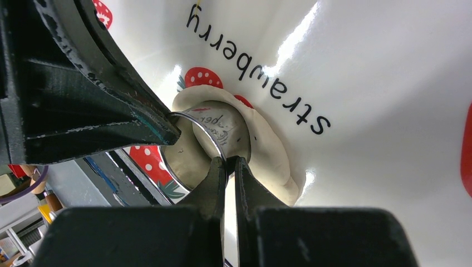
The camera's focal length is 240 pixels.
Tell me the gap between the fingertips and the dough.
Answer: 2.3 cm, roughly.
